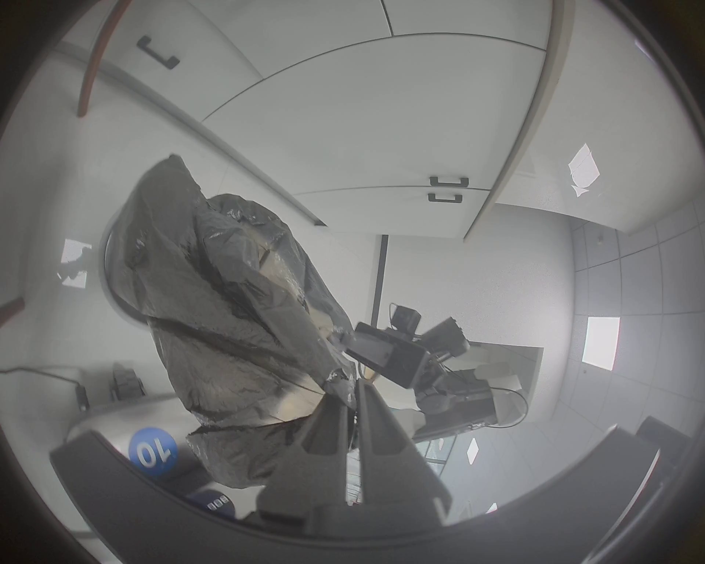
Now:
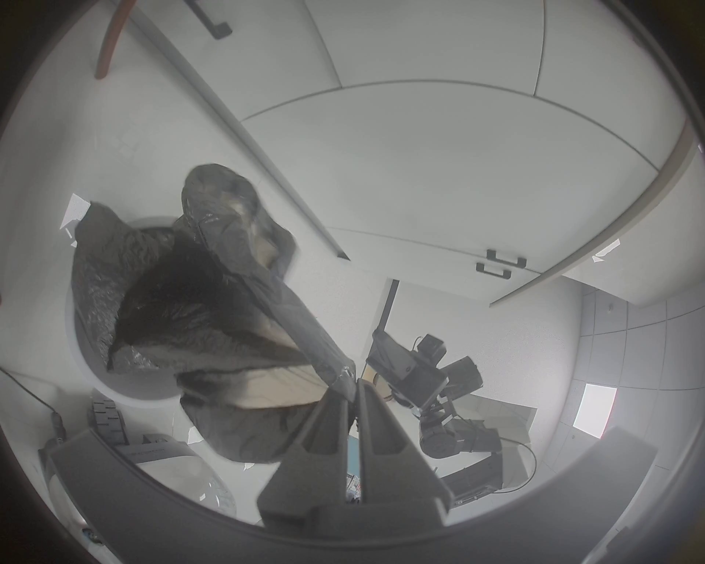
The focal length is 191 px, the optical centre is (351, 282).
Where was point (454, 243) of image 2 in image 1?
[399, 179]
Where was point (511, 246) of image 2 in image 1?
[449, 168]
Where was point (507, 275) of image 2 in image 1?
[459, 199]
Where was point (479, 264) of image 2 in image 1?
[430, 195]
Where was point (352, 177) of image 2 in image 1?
[296, 143]
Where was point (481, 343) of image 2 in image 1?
[476, 291]
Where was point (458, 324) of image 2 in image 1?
[451, 275]
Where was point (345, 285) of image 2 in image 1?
[329, 252]
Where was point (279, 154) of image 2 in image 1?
[236, 140]
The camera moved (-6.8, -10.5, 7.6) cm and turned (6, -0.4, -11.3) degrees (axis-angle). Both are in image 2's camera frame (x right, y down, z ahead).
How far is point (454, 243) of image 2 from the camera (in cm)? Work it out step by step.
In image 1: (399, 179)
Lens distortion: too large to triangulate
Estimated depth: about 42.5 cm
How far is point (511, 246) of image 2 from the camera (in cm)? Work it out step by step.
In image 1: (449, 168)
Lens distortion: too large to triangulate
Estimated depth: about 33.5 cm
